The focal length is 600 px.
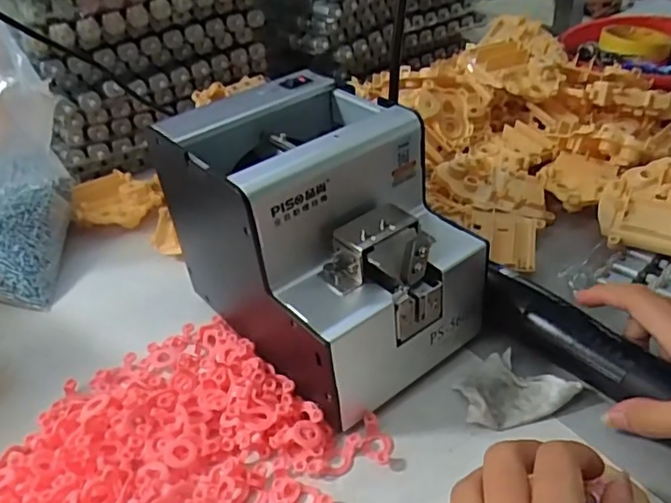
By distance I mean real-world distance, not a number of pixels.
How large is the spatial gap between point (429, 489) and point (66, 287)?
1.138 ft

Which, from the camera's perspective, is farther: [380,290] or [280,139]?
[280,139]

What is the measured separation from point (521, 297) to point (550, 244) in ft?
0.33

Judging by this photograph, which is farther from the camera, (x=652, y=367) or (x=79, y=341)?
(x=79, y=341)

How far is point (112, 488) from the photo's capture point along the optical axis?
12.97 inches

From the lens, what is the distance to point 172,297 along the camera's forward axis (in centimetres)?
47.3

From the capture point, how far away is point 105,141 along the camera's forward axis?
61.6cm

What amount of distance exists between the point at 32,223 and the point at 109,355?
0.429 ft

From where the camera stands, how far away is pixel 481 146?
1.943 feet

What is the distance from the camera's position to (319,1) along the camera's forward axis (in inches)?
25.79

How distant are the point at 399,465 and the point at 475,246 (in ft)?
0.44

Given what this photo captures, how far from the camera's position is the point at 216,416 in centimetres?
36.3

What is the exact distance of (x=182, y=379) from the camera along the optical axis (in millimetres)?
390

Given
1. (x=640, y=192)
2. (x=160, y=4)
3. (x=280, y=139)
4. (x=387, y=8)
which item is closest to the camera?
(x=280, y=139)

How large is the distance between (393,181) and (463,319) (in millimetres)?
99

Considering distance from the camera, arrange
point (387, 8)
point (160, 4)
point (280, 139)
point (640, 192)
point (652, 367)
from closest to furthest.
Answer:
point (652, 367)
point (280, 139)
point (640, 192)
point (160, 4)
point (387, 8)

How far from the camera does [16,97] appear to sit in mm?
430

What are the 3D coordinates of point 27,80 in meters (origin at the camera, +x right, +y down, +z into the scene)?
(-0.212, -0.117, 0.435)

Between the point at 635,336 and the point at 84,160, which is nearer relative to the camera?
the point at 635,336

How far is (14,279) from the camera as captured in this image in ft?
1.57

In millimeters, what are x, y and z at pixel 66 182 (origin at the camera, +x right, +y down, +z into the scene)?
(-239, -61, 556)

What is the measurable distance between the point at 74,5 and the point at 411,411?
0.45 meters

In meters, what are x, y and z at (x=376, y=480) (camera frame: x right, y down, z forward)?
(0.023, 0.126, 0.327)
